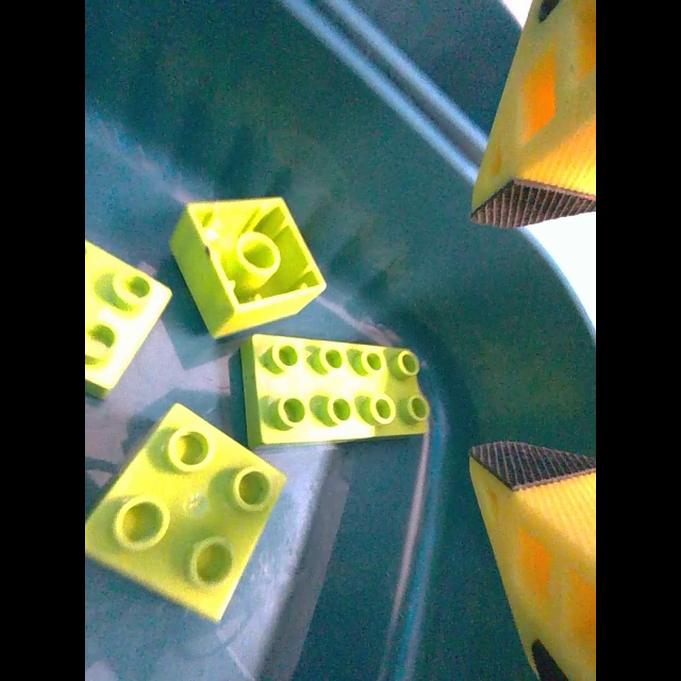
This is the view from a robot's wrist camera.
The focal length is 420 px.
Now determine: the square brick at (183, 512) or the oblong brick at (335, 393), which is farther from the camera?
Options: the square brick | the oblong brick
the oblong brick

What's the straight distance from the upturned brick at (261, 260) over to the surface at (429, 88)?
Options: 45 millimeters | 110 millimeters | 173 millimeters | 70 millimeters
70 millimeters

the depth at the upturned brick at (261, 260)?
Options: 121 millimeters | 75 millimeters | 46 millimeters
121 millimeters

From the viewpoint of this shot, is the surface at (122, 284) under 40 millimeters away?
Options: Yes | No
No

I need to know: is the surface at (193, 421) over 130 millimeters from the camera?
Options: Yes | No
No

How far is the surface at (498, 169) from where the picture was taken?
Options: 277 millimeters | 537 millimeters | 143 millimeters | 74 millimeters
74 millimeters

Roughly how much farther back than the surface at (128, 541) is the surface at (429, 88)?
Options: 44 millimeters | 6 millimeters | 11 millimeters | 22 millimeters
44 millimeters

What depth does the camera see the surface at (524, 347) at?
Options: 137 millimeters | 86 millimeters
137 millimeters

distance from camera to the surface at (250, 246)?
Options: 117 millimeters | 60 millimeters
117 millimeters

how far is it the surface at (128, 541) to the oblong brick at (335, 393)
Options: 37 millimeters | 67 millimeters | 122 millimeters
67 millimeters

